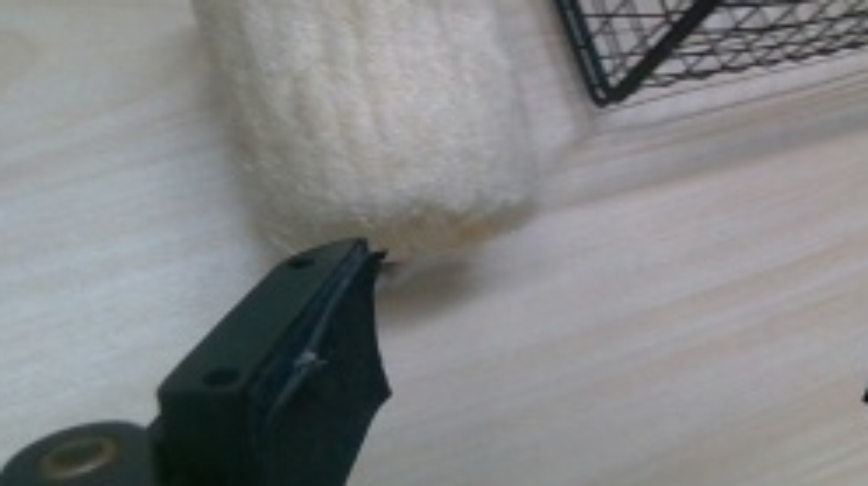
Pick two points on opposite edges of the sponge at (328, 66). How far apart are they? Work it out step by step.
Physical size: about 5.5 cm
Opposite edges: (228, 98), (491, 16)
Size in the image = sqrt((491 - 228)^2 + (98 - 16)^2) = 275 px
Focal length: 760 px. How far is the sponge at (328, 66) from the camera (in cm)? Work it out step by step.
Distance = focal length * physical size / size in the image = 760 * 5.5 / 275 = 15.2 cm
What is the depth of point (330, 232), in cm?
14.2
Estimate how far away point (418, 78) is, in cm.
14.2
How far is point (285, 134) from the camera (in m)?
0.14
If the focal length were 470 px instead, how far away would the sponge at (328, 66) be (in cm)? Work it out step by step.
Distance = focal length * physical size / size in the image = 470 * 5.5 / 275 = 9.4 cm
